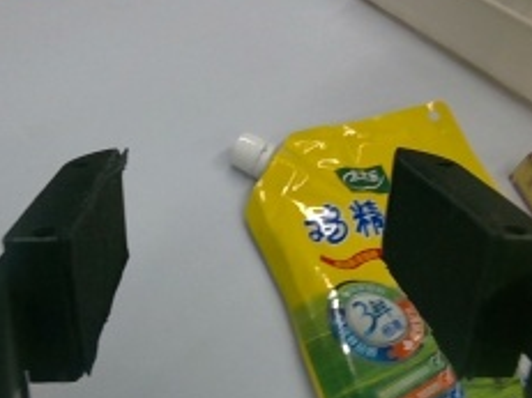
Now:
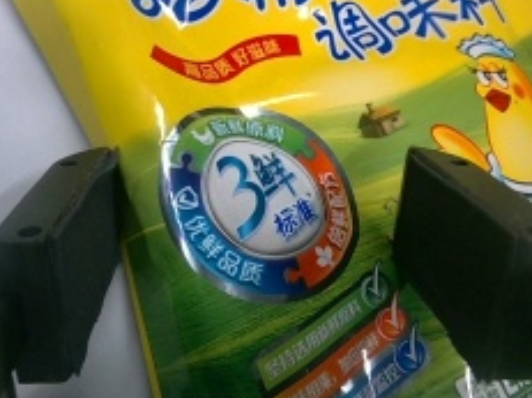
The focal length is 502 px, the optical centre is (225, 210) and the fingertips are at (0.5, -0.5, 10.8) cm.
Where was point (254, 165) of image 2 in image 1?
[370, 304]
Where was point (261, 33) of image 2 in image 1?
[368, 247]
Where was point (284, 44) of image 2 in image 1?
[379, 252]
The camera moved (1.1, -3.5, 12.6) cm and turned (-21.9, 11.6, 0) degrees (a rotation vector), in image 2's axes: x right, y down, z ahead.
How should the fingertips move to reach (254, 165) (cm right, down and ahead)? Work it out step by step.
Match in image 1: (370, 304)
Lens distortion: small
Without the rotation = (370, 304) rotated by (21.9, -11.6, 0) degrees = (264, 109)
Shift in y = 109 - 165 = -56 px
Pixels from centre = 109 - 210 = -101 px
Depth = (focal length * move down - pixels from centre * move ahead) / shift = (502 * (-3.5) - (-101) * 12.6) / (-56) = (-1757 - (-1272.6)) / (-56) = -484.4 / (-56) = 8.7 cm
Right of the camera = (x - centre x) * depth / focal length = (254 - 225) * 8.7 / 502 = 0.5 cm
Down from the camera = (y - centre y) * depth / focal length = (165 - 210) * 8.7 / 502 = -0.8 cm
Offset = (right, down, depth) - fingertips = (0.5, -0.8, 8.7) - (0.5, -0.5, 10.8) = (0.0, -0.3, -2.1) cm
Would closing now pinch that exact spot? yes
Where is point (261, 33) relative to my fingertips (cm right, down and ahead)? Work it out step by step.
Match in image 1: (368, 247)
Lens distortion: small
Without the rotation = (368, 247) rotated by (21.9, -11.6, 0) degrees = (266, 52)
Shift in y = 52 - 33 = 19 px
Pixels from centre = 52 - 210 = -158 px
Depth = (focal length * move down - pixels from centre * move ahead) / shift = (502 * (-3.5) - (-158) * 12.6) / 19 = (-1757 - (-1990.8)) / 19 = 233.8 / 19 = 12.3 cm
Right of the camera = (x - centre x) * depth / focal length = (261 - 225) * 12.3 / 502 = 0.9 cm
Down from the camera = (y - centre y) * depth / focal length = (33 - 210) * 12.3 / 502 = -4.3 cm
Offset = (right, down, depth) - fingertips = (0.9, -4.3, 12.3) - (0.5, -0.5, 10.8) = (0.4, -3.8, 1.5) cm
Would closing now pinch that exact spot? no
